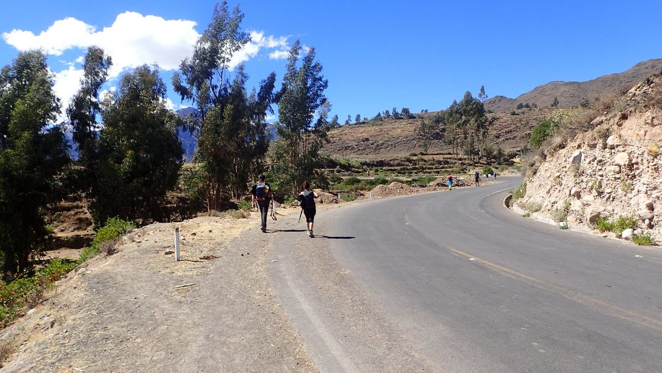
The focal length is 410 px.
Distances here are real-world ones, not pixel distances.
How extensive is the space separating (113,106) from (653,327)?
92.6ft

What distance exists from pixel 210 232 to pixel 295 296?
25.8 feet

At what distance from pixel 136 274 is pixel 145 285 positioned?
951 millimetres

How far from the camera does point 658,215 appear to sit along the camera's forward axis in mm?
11078

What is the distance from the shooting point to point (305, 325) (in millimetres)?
5359

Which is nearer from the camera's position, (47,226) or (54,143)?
(54,143)

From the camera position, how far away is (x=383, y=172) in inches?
3061

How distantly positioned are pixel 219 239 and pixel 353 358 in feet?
28.5

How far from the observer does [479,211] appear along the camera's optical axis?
783 inches

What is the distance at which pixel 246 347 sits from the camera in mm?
4680

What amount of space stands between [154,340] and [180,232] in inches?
354

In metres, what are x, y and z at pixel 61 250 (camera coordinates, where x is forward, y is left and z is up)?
(30.66, 20.29, -4.82)

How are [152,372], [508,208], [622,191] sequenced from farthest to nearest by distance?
[508,208], [622,191], [152,372]

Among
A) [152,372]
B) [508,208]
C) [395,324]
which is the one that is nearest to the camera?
[152,372]

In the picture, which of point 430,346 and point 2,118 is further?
point 2,118

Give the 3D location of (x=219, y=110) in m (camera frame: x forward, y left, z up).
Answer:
(29.14, 7.99, 5.45)

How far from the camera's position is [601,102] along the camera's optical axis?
17.2m

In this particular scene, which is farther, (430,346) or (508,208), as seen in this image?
(508,208)

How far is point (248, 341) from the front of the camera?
4824 mm

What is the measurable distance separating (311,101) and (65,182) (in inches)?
688

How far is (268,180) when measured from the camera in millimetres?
35188

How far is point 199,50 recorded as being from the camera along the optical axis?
3028 centimetres

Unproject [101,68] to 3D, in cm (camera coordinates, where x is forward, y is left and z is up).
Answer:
(2834, 1599, 818)
